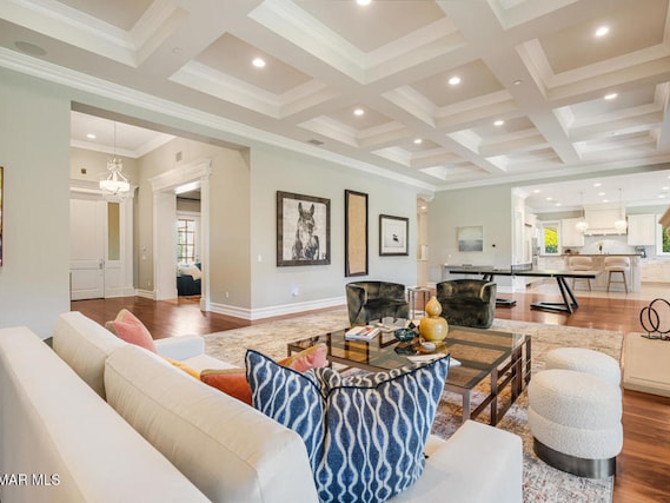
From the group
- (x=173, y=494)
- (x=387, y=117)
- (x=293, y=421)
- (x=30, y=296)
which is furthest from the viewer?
(x=387, y=117)

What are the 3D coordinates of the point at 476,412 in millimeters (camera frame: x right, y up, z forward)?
(814, -927, 1998)

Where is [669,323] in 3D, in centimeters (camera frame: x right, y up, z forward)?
(481, -103, 487)

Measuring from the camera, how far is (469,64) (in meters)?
3.96

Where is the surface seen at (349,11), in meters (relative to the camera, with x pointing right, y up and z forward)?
(0.13, 2.18, 3.21)

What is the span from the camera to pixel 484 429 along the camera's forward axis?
117 centimetres

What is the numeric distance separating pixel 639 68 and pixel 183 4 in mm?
4654

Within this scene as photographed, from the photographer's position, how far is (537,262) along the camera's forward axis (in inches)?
473

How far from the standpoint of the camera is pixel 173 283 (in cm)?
833

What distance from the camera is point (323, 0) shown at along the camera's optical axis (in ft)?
10.2

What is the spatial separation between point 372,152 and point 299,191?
64.3 inches

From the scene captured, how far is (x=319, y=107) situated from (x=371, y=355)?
352cm

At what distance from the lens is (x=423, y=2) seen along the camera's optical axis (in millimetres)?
3076

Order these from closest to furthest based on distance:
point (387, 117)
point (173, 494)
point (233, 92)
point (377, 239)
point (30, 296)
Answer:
point (173, 494) < point (30, 296) < point (233, 92) < point (387, 117) < point (377, 239)

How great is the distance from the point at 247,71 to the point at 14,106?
234 centimetres

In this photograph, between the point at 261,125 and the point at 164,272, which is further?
the point at 164,272

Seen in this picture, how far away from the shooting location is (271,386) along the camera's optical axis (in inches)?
32.3

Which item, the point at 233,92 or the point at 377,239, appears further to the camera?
the point at 377,239

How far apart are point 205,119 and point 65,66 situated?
1577 mm

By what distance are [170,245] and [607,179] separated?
1018cm

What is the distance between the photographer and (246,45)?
12.3 feet

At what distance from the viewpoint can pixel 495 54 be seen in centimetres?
338

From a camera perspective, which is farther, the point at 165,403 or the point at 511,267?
the point at 511,267
